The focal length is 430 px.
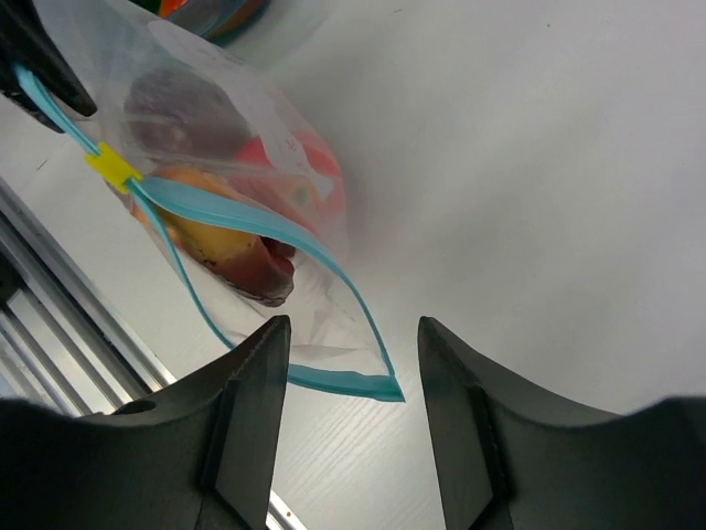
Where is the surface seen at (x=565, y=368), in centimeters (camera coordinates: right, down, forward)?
(16.6, 7.9, 34.4)

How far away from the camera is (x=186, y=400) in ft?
0.256

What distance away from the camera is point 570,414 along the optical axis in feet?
0.219

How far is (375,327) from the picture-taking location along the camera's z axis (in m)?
0.371

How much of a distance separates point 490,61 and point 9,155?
0.504 meters

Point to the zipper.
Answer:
(331, 382)

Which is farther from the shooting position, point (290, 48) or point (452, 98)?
point (290, 48)

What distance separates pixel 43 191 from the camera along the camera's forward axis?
448 millimetres

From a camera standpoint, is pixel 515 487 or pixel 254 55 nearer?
pixel 515 487

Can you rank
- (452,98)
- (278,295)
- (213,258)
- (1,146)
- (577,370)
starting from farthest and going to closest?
(1,146), (452,98), (577,370), (278,295), (213,258)

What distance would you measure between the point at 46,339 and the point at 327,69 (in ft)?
1.259

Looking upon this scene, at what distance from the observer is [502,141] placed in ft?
1.222

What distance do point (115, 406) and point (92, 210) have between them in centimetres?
19.6

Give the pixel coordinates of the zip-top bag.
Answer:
(275, 122)

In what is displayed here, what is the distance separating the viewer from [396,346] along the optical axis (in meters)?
0.368

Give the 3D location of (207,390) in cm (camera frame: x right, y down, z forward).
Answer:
(-2.9, 2.4, 8.4)

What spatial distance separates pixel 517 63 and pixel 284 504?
1.429 feet

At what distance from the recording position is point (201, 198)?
0.141m

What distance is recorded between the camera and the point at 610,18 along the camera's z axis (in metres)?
0.369
